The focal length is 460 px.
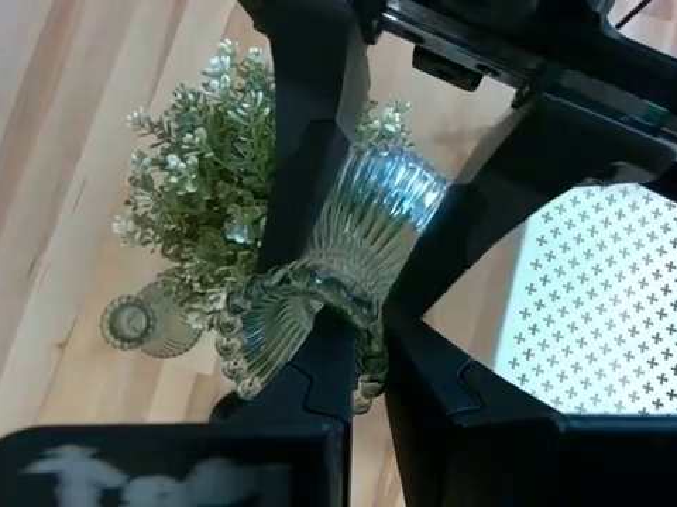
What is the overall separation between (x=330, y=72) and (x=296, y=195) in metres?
0.029

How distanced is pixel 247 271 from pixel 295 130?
0.475ft

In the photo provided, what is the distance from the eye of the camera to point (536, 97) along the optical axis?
0.302 ft

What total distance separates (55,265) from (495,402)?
1.476 ft

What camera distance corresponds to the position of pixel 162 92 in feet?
1.459

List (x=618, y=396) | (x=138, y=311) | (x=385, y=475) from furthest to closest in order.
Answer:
(x=385, y=475) → (x=138, y=311) → (x=618, y=396)

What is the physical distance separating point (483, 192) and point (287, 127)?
47 mm

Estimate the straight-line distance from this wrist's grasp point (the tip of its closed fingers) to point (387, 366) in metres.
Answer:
0.018

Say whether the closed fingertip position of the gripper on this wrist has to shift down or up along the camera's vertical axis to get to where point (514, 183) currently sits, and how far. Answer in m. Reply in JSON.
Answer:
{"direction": "up", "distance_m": 0.033}

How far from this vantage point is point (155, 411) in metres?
0.404

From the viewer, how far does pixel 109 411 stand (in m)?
0.401

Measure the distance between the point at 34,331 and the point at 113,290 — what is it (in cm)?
7.7

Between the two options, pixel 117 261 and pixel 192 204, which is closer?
pixel 192 204

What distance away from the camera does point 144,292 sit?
1.185 ft

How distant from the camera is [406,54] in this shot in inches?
18.26

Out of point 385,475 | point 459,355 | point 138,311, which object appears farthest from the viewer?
point 385,475

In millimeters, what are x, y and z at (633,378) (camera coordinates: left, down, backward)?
(-189, 80, -295)

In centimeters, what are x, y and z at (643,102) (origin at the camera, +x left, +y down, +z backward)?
(-6.4, -3.2, -9.7)

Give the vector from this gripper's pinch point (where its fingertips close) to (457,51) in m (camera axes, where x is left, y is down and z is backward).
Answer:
(-0.020, -0.068, -0.004)

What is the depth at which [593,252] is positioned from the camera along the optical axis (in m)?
0.306

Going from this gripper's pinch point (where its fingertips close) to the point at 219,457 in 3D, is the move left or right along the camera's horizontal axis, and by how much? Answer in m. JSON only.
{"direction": "left", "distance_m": 0.018}

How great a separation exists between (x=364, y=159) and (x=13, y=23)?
49.6 cm

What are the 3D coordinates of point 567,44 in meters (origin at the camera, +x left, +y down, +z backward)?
(-0.047, -0.043, -0.095)

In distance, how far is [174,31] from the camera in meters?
0.453

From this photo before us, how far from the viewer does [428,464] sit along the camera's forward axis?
0.070m

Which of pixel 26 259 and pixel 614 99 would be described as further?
pixel 26 259

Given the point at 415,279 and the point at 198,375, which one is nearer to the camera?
the point at 415,279
